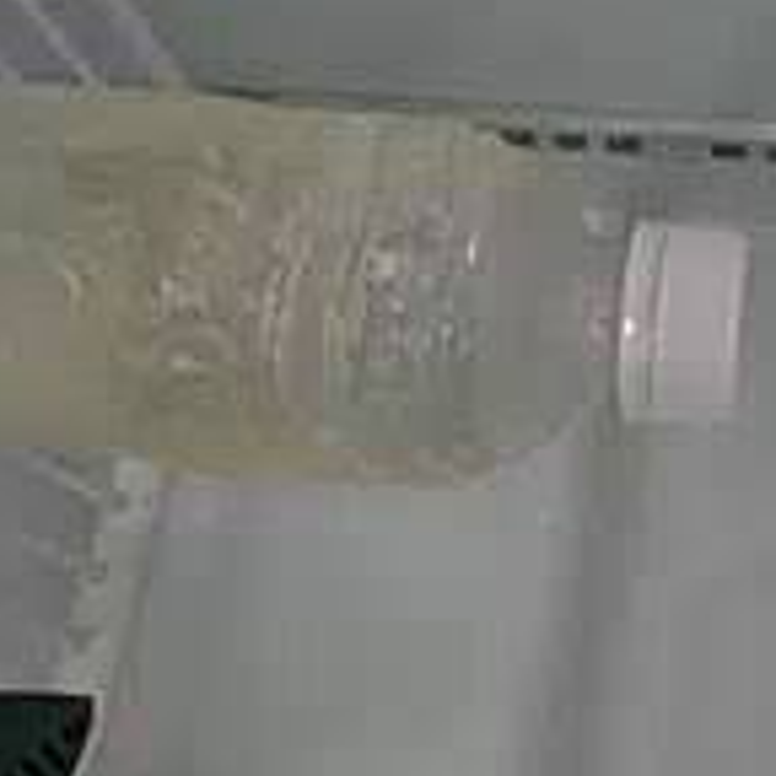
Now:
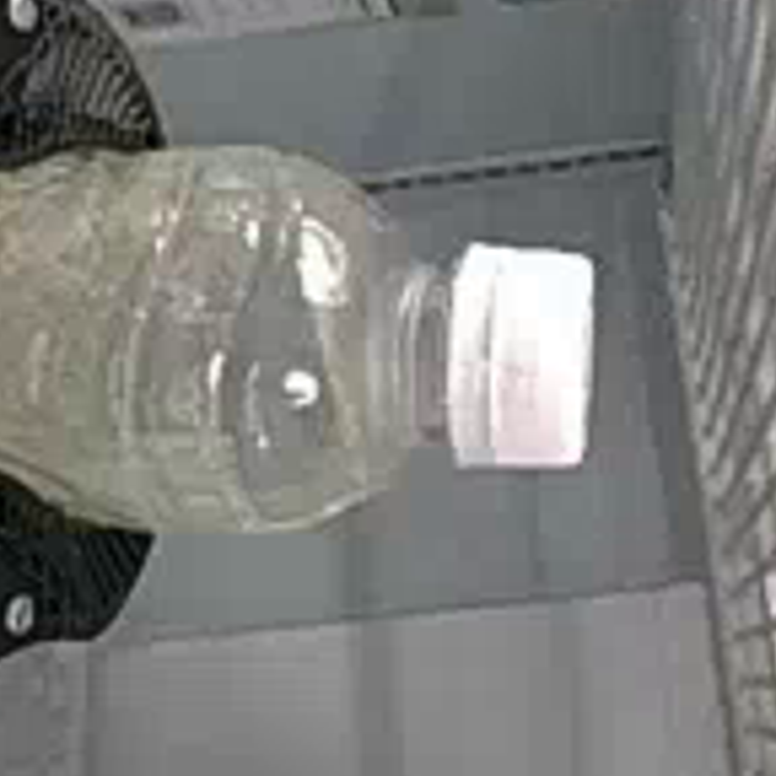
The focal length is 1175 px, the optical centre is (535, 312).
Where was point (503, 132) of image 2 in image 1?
out of view
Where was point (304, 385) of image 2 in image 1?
moved
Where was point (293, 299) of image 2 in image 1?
moved
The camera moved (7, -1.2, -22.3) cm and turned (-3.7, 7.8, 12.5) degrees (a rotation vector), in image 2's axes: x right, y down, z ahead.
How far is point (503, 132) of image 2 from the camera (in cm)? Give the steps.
In image 1: out of view, so can't triangulate
Depth ~ 49.6 cm
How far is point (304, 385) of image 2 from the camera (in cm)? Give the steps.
In image 1: it moved, so can't triangulate
Depth ~ 14.8 cm
